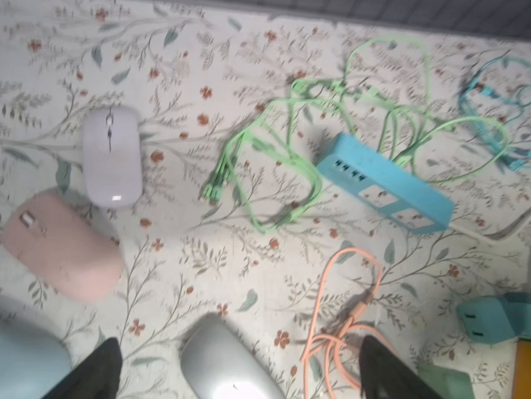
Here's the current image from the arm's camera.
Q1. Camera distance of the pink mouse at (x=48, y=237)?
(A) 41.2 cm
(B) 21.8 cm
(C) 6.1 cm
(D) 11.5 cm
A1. (B)

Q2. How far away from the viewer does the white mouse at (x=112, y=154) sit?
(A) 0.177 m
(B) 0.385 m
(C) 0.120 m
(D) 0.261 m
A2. (D)

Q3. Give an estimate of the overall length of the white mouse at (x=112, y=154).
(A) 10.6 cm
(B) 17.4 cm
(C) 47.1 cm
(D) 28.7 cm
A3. (A)

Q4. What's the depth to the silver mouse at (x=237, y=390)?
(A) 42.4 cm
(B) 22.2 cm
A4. (B)

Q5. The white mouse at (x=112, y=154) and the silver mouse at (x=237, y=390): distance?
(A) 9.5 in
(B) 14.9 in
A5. (A)

